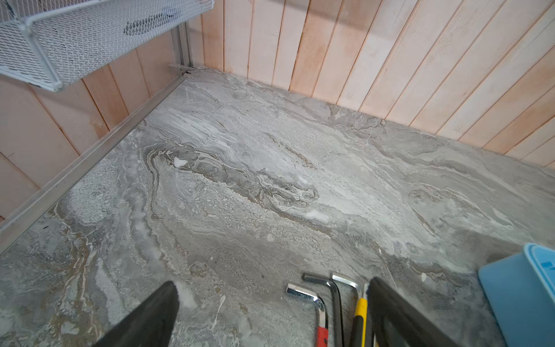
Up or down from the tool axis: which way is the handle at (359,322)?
Down.
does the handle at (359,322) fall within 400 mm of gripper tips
Yes.
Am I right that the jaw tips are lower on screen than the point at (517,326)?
No.
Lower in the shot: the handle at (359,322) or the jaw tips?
The handle at (359,322).
